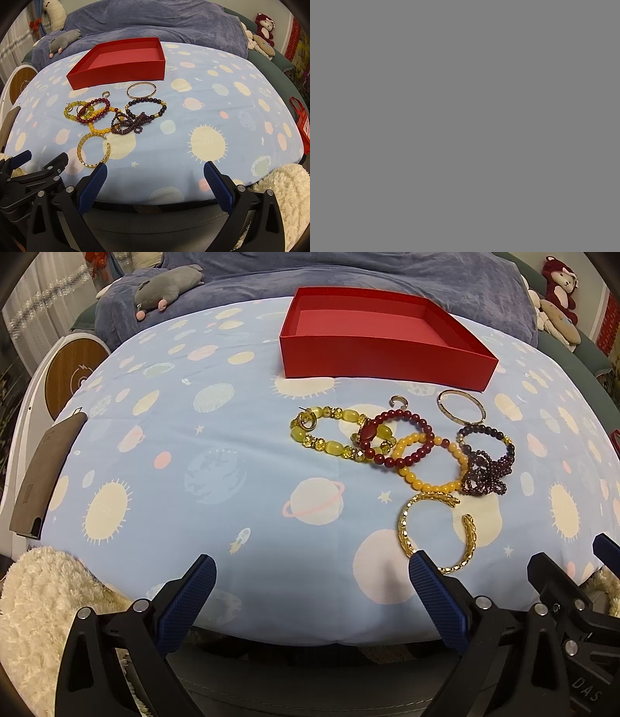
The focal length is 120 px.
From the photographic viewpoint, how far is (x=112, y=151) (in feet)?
0.548

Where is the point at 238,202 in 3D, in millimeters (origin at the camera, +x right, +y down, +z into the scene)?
(51, 44, 51)

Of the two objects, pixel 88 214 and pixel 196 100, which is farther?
pixel 196 100

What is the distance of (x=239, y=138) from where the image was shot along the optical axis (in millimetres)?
178

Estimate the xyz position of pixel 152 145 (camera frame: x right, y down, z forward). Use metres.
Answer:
(-0.004, 0.022, 0.172)

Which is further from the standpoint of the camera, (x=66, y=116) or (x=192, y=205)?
(x=66, y=116)

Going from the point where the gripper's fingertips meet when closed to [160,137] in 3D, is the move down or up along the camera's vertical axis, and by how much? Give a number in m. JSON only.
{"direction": "up", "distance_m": 0.026}

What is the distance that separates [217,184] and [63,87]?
1.371 ft

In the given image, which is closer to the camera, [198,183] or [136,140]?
[198,183]

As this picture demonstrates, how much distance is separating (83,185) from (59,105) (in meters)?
0.263

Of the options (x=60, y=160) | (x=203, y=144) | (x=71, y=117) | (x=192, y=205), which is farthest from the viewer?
(x=71, y=117)

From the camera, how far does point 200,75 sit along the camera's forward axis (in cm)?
28.1

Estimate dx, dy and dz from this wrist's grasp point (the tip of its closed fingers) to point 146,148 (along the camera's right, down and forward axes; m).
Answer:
(-0.014, -0.011, 0.041)

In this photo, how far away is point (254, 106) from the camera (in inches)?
8.99

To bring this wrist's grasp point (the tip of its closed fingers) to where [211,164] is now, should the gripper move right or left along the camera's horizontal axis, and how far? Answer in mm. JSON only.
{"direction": "right", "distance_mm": 52}

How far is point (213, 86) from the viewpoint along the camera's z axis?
0.842 ft

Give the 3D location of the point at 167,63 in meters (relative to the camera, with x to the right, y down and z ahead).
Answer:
(0.033, -0.193, 0.308)

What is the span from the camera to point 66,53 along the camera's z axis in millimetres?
696

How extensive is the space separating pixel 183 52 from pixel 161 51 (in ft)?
0.517

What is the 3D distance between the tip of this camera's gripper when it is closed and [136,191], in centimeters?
5.0

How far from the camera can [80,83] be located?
0.779ft

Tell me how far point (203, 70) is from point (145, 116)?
24.3cm

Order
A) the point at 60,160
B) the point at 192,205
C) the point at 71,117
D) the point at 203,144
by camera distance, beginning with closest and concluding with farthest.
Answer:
the point at 60,160, the point at 192,205, the point at 203,144, the point at 71,117

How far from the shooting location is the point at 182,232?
0.341 feet

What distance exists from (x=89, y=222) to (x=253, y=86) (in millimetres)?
533

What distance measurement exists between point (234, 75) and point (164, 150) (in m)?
0.350

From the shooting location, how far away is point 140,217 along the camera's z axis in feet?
0.398
